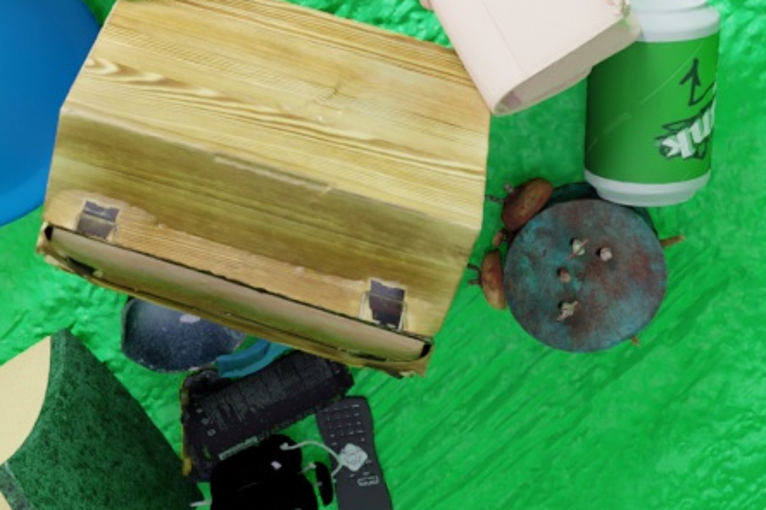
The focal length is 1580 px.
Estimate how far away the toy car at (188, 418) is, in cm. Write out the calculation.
Edge pixels: (208, 368), (185, 475)
True size ~ 9.0 cm
Apparent size = sqrt((208 - 185)**2 + (475 - 368)**2) = 109 px
Depth = focal length * true size / apparent size = 1580 * 9.0 / 109 = 130.5 cm
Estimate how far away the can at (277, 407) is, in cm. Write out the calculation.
Edge pixels: (185, 458), (346, 366)
True size ~ 14.7 cm
Apparent size = sqrt((346 - 185)**2 + (458 - 366)**2) = 185 px
Depth = focal length * true size / apparent size = 1580 * 14.7 / 185 = 125.5 cm
